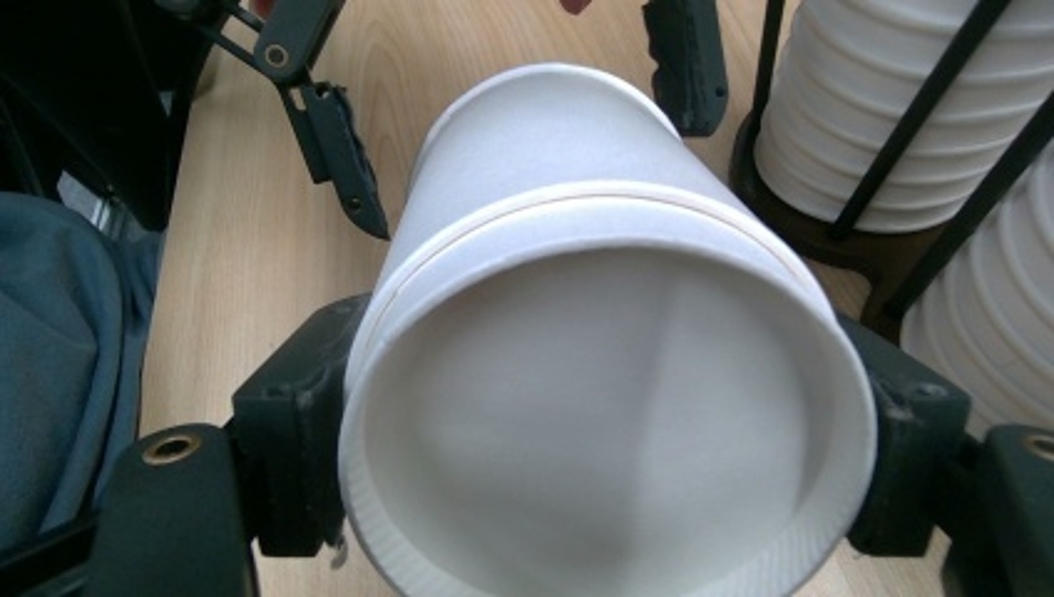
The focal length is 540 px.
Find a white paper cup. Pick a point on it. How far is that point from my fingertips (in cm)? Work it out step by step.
Where the fingertips would meet: pixel (568, 329), depth: about 11.2 cm
White paper cup: pixel (585, 374), depth: about 6.8 cm
Forward = object depth - fingertip depth = 6.8 - 11.2 = -4.4 cm
Right of the fingertips: about -0.1 cm
Down from the fingertips: about 0.3 cm
Distance = sqrt(forward^2 + right^2 + down^2) = sqrt((-4.4)^2 + (-0.1)^2 + 0.3^2) = 4.4 cm
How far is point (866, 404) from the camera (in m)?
0.065
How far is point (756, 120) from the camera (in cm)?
23.8
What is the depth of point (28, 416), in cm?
19.7
